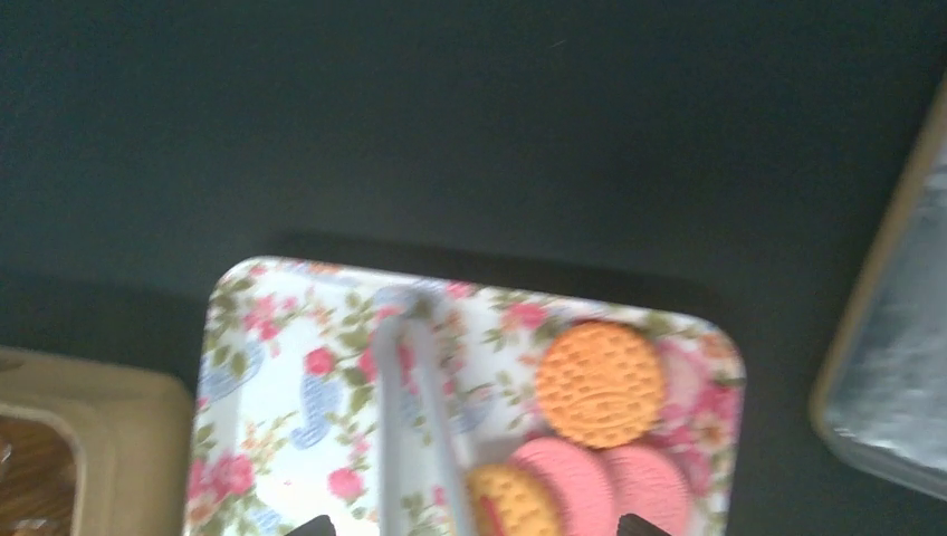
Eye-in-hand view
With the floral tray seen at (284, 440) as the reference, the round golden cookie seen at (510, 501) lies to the right in the picture.
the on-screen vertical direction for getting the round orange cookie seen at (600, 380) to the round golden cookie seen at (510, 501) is down
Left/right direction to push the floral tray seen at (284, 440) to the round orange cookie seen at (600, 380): right.
